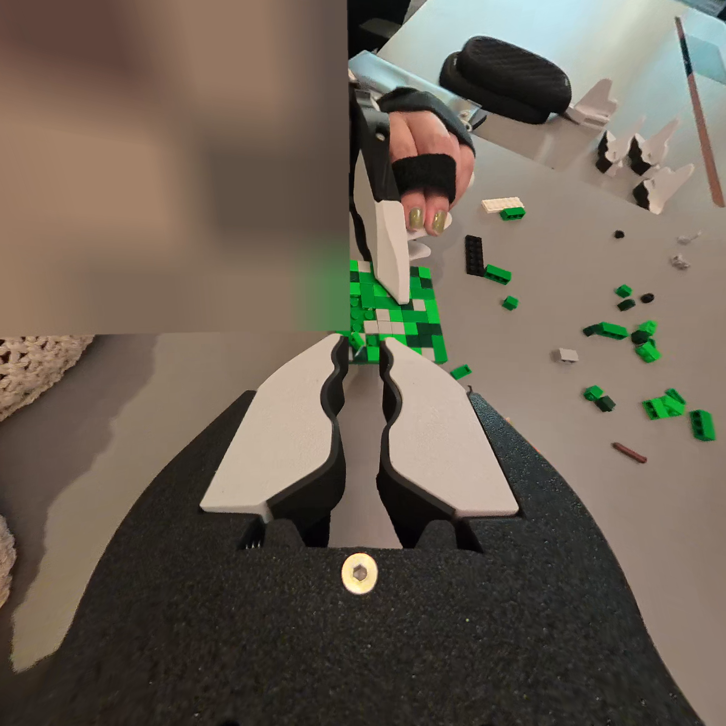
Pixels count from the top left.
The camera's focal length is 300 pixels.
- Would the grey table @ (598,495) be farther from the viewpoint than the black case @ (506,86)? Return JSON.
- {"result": false}
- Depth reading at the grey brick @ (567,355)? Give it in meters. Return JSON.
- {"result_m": 0.258}
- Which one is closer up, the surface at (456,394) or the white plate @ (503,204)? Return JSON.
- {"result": "surface at (456,394)"}
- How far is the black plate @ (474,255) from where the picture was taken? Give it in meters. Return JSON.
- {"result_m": 0.292}
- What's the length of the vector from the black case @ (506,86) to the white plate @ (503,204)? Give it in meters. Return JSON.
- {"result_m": 0.267}
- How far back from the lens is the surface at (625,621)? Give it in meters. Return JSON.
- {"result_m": 0.048}
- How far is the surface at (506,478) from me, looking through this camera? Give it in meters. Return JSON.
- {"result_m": 0.069}
